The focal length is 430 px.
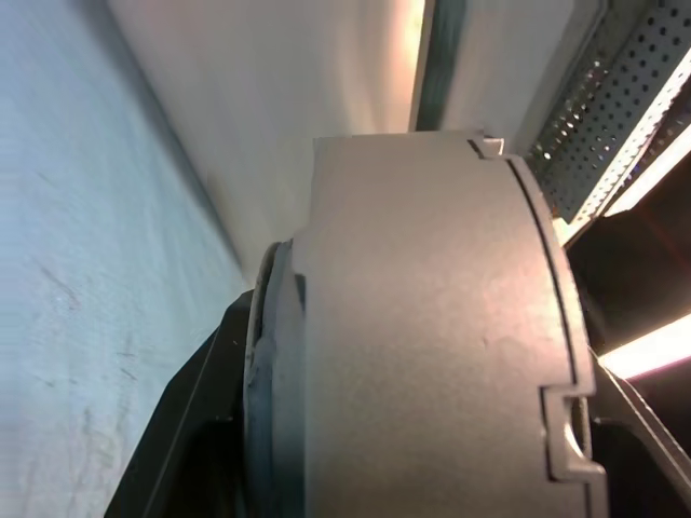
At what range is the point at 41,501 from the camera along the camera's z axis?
0.149 m

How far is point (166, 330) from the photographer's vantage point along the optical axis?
0.331 m

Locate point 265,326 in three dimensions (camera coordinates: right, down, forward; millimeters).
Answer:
(-13, 10, 69)

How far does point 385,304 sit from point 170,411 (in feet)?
0.121

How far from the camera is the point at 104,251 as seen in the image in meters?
0.263

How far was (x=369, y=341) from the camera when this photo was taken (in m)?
0.060

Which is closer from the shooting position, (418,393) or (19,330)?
(418,393)

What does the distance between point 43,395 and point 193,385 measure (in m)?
0.142

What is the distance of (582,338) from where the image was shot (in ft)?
0.199

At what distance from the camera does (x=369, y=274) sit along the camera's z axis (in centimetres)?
6.3

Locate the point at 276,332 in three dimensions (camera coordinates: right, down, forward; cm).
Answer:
(-1.1, 1.1, 6.7)

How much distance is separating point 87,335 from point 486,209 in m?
0.217

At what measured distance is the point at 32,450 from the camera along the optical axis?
15.2 centimetres

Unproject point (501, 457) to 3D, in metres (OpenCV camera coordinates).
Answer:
(0.021, 0.027, 0.057)

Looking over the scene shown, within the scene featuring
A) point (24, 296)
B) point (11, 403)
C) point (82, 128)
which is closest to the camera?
point (11, 403)

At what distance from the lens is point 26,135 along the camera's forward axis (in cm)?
21.7

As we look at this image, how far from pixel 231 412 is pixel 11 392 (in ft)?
0.455

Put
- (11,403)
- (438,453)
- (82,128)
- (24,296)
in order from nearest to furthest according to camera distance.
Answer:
1. (438,453)
2. (11,403)
3. (24,296)
4. (82,128)

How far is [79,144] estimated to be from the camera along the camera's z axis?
0.277 metres

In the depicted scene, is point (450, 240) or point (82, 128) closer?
point (450, 240)

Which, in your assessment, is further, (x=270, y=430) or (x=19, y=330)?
(x=19, y=330)

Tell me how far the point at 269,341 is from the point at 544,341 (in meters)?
0.041
